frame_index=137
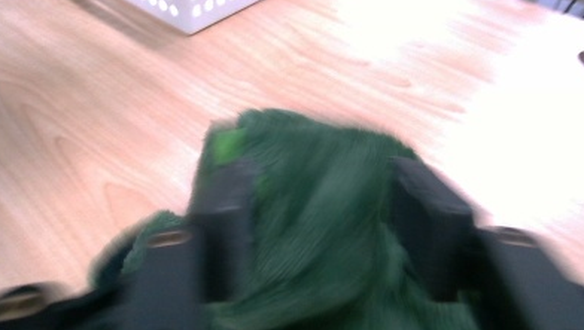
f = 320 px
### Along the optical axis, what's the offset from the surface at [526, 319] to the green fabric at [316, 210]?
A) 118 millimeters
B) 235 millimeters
A) 118 millimeters

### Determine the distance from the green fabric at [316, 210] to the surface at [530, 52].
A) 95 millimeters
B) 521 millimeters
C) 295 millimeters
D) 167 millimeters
C) 295 millimeters

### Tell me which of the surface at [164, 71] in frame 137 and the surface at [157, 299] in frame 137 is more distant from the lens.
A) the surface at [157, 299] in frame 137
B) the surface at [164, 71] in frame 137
B) the surface at [164, 71] in frame 137

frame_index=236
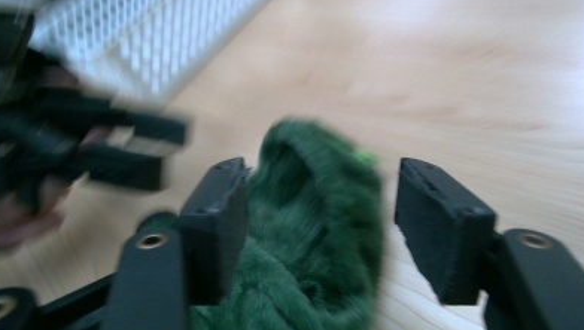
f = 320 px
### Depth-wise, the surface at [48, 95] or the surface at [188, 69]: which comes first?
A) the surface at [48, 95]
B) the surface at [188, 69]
A) the surface at [48, 95]

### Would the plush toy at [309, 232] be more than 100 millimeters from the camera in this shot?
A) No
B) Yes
B) Yes

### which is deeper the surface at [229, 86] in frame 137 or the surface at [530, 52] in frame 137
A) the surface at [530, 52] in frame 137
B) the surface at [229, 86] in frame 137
A) the surface at [530, 52] in frame 137

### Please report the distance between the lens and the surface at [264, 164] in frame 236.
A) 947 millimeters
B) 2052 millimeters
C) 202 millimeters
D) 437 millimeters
C) 202 millimeters

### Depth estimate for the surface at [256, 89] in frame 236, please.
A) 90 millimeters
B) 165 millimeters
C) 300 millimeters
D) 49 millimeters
C) 300 millimeters

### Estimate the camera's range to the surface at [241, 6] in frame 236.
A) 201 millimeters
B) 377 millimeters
B) 377 millimeters

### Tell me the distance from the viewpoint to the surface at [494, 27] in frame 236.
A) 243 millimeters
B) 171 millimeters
A) 243 millimeters

